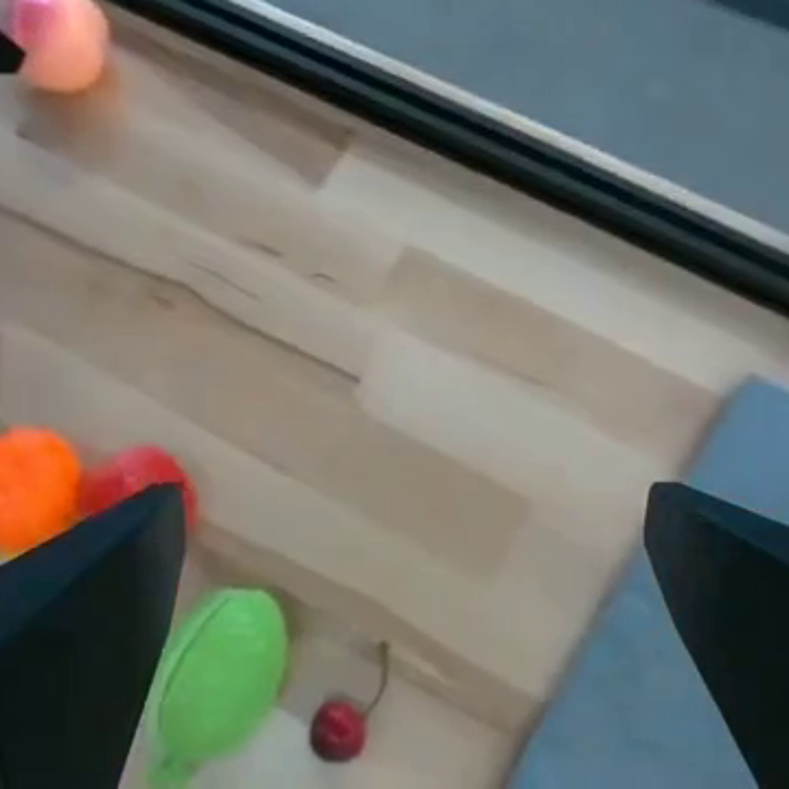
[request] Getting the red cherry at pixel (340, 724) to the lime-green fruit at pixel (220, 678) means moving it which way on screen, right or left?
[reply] left
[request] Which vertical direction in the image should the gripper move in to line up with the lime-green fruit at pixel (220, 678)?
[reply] down
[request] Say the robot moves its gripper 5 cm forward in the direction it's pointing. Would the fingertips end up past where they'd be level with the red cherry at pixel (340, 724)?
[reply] nope
